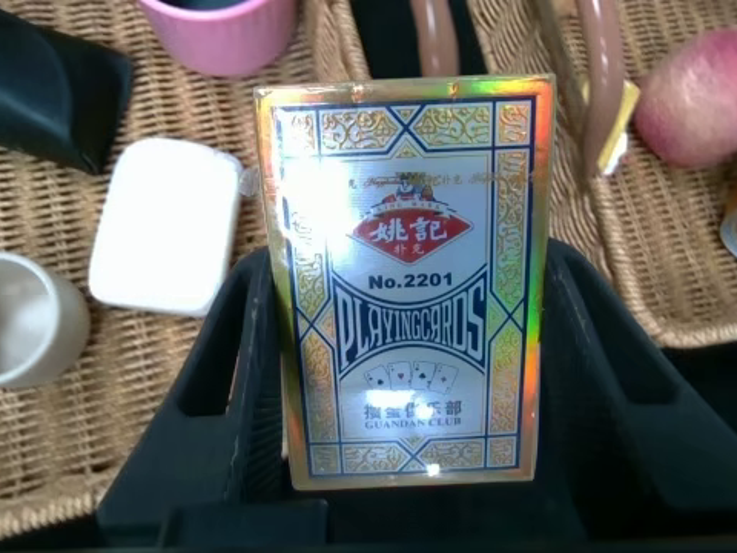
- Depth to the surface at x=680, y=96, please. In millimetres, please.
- around 274 mm
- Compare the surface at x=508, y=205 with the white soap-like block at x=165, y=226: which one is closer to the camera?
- the surface at x=508, y=205
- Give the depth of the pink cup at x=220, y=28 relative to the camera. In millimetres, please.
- around 238 mm
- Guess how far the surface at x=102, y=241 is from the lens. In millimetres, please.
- around 223 mm
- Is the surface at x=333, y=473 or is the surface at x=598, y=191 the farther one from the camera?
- the surface at x=598, y=191
